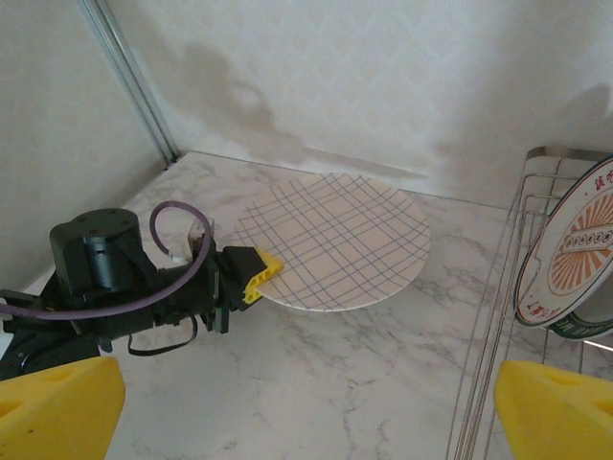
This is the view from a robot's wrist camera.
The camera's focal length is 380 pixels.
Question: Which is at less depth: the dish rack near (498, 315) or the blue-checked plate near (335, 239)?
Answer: dish rack

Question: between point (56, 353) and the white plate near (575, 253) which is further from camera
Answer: white plate near (575, 253)

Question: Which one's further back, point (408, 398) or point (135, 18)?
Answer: point (135, 18)

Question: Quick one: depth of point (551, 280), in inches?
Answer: 14.7

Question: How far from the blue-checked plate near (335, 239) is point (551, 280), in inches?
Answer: 10.0

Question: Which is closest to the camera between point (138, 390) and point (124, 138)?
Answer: point (138, 390)

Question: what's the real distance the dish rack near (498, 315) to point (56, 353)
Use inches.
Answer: 17.0

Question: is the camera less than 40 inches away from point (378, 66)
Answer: yes

